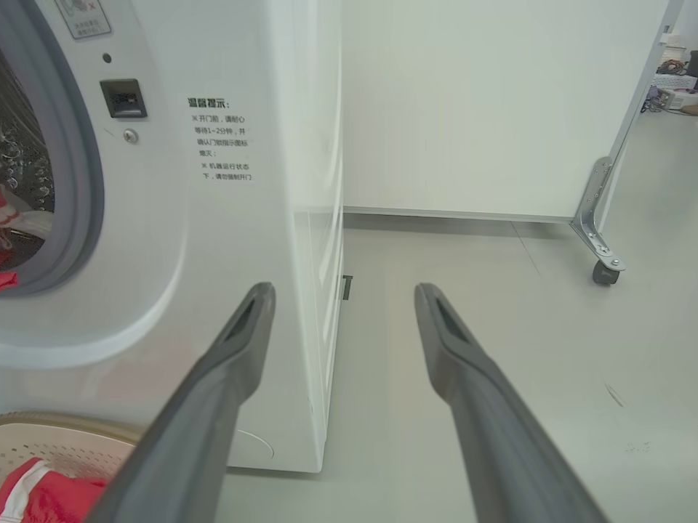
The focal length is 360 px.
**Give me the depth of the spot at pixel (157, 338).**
26.6 cm

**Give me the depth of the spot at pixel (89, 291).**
26.4 cm

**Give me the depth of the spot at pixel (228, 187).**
19.0 cm

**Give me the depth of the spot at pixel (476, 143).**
73.6 cm

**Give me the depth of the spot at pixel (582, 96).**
66.6 cm

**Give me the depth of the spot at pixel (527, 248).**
83.6 cm

